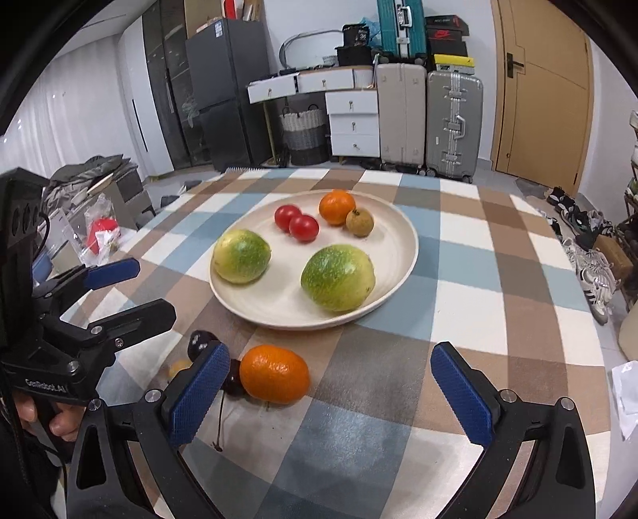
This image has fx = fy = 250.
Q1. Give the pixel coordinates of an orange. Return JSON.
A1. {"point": [274, 373]}

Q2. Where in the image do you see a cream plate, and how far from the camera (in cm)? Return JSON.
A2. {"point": [395, 235], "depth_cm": 25}

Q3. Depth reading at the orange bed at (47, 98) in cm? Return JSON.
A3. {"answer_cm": null}

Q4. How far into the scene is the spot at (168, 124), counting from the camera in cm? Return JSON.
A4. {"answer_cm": 192}

